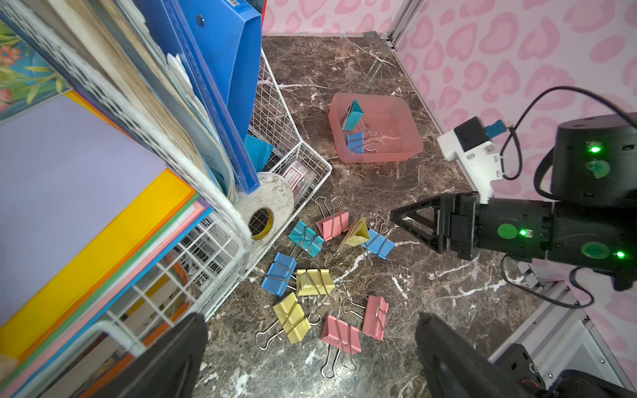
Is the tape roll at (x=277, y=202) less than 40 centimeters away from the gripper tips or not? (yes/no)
yes
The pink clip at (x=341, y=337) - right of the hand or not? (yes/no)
yes
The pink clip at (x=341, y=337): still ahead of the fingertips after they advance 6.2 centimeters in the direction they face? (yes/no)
yes
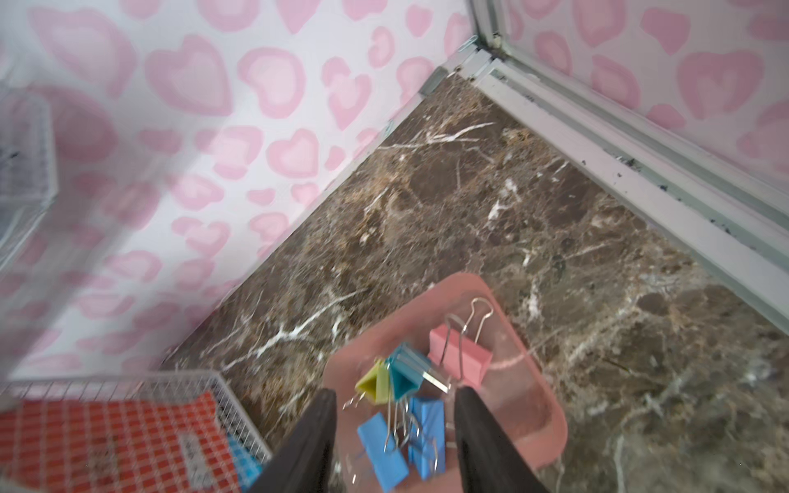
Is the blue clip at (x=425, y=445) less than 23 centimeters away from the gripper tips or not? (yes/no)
yes
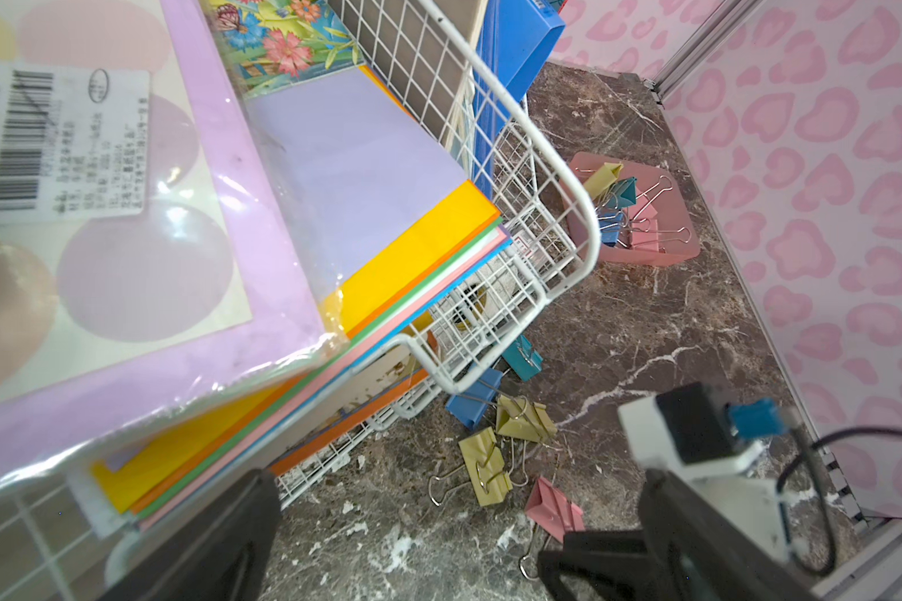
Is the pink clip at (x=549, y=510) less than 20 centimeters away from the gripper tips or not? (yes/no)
no
